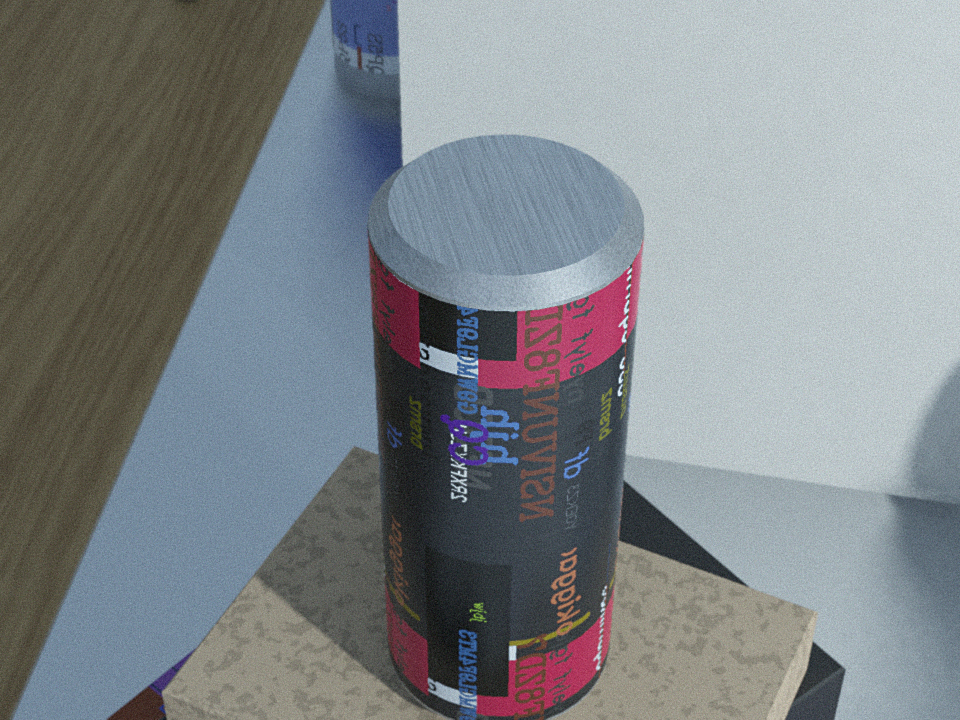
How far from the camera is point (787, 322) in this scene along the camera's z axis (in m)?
0.642

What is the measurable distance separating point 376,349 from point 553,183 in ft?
0.159

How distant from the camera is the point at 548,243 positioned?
0.319m

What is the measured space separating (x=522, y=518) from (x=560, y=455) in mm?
18

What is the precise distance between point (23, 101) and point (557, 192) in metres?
2.194

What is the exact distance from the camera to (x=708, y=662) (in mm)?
416

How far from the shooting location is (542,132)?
23.97 inches

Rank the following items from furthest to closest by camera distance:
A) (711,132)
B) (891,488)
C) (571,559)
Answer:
(891,488) > (711,132) > (571,559)

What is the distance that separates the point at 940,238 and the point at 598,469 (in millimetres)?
294

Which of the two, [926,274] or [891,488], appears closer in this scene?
[926,274]

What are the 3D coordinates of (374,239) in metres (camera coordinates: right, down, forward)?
(-0.020, -0.023, 0.326)

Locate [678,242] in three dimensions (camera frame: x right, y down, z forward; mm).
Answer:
(72, -43, 628)

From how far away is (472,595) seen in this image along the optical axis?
14.40 inches

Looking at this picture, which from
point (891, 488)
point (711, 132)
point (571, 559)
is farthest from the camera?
point (891, 488)

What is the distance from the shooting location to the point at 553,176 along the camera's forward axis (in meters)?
0.335

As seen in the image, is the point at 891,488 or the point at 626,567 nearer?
the point at 626,567

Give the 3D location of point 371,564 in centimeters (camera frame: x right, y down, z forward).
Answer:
(-2.7, 5.2, 43.8)

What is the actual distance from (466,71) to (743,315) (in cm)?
14.0

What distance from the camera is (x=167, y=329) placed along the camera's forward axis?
6.698 ft

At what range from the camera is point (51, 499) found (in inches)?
72.24

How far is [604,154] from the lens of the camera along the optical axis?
609 millimetres

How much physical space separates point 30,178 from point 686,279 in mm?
1771

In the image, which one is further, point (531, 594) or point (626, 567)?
point (626, 567)
